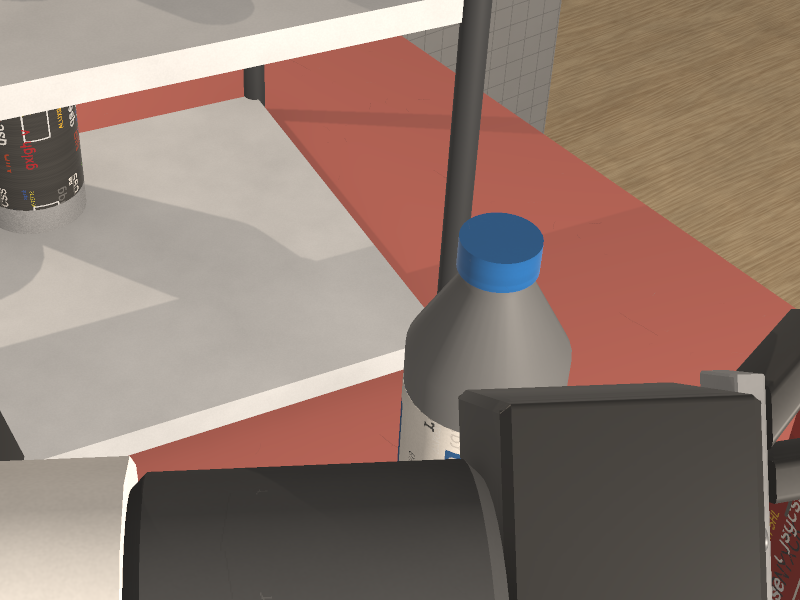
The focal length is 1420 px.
Question: Estimate the distance from the camera to the spot at (x=42, y=73).
Answer: The spot at (x=42, y=73) sits about 510 millimetres away.

Question: the depth at the spot at (x=438, y=163)?
Answer: 834 millimetres, roughly.

Question: how far is it the spot at (x=78, y=254) to the spot at (x=515, y=17)
Answer: Best guess: 1170 millimetres.

Question: How far does the spot at (x=466, y=592) lie from the point of view of this shot?
Answer: Close to 242 millimetres.

Question: How far is the spot at (x=78, y=254) from where the picture was taken?
Answer: 730 millimetres.

Question: From this vantage point, how far off is the spot at (x=219, y=231)?
Answer: Looks like 750 millimetres.

Question: the spot at (x=515, y=17) vs the spot at (x=375, y=279), which is further away
Answer: The spot at (x=515, y=17) sits farther back.

